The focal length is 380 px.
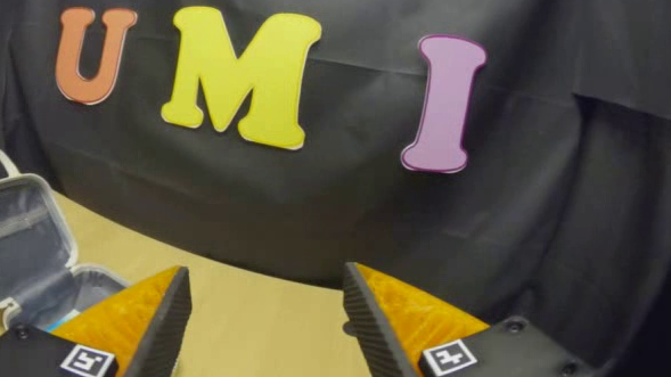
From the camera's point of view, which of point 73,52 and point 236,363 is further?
point 73,52

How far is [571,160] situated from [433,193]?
36.3cm

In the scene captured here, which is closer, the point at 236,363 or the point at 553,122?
the point at 236,363

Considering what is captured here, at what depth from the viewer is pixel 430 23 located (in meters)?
0.651

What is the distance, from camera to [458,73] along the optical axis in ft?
2.178

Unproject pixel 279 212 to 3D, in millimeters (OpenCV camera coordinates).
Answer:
(-116, 57, 789)

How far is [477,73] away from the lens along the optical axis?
26.39 inches

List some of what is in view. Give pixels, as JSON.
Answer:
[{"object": "white suitcase", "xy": [15, 242]}]

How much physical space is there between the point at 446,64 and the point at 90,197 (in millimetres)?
986

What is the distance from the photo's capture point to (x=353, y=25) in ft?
2.172

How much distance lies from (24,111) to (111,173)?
0.476 m

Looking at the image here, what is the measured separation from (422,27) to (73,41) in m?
0.905

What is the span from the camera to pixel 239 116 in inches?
29.28

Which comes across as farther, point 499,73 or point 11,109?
point 11,109

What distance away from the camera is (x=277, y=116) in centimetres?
72.5

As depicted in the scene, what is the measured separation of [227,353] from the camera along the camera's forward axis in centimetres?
58.6

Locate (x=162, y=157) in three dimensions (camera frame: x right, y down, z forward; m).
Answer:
(-0.400, -0.076, 0.802)

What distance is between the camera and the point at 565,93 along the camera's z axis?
0.714 meters
